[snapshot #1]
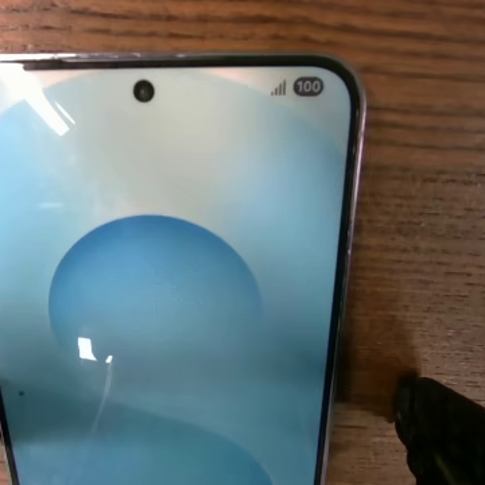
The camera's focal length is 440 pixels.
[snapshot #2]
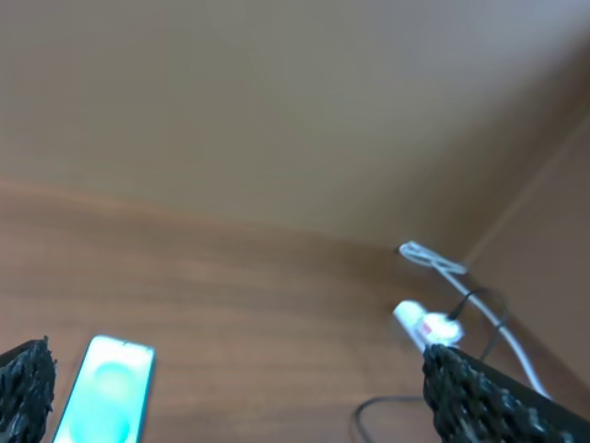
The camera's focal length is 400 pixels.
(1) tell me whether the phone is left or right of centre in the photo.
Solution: left
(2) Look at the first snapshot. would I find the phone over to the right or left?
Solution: left
